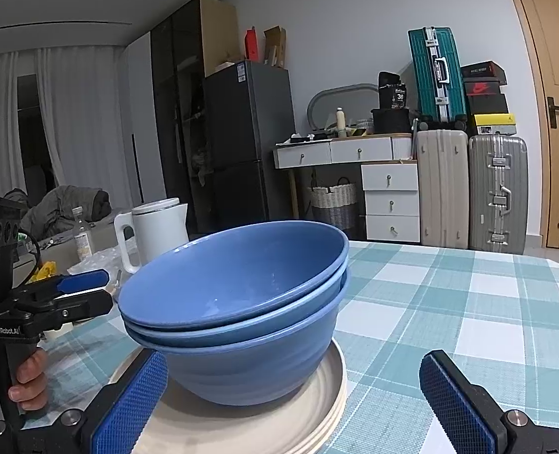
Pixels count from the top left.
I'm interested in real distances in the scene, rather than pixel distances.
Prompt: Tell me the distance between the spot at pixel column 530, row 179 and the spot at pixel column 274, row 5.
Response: About 290 cm.

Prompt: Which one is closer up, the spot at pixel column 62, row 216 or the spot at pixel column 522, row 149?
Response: That's the spot at pixel column 522, row 149.

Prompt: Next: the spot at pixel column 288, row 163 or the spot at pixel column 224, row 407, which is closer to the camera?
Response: That's the spot at pixel column 224, row 407.

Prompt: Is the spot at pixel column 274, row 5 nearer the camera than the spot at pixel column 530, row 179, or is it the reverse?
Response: The spot at pixel column 530, row 179 is closer.

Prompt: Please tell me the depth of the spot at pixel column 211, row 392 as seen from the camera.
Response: The camera is 19 cm from the spot at pixel column 211, row 392.

